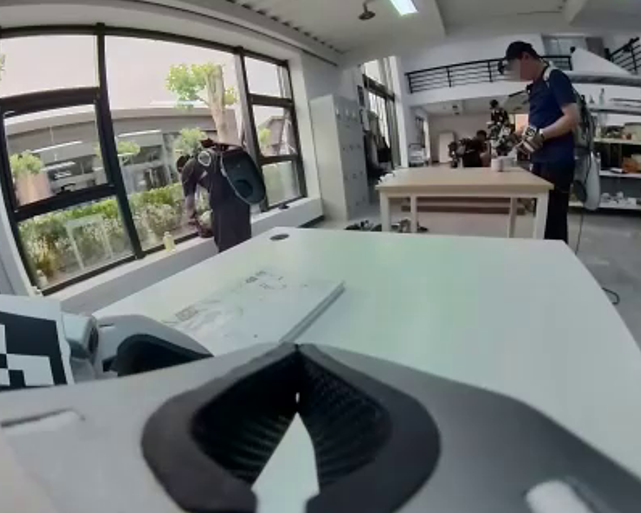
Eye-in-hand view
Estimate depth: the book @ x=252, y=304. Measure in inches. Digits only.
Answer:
14.6
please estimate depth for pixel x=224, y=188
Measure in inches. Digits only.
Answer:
69.8
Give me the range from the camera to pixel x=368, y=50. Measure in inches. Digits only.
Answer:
128.9
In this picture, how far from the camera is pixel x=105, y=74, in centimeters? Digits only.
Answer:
123.8
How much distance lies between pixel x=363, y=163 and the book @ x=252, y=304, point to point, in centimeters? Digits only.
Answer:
390.3
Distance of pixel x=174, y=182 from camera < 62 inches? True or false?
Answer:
False
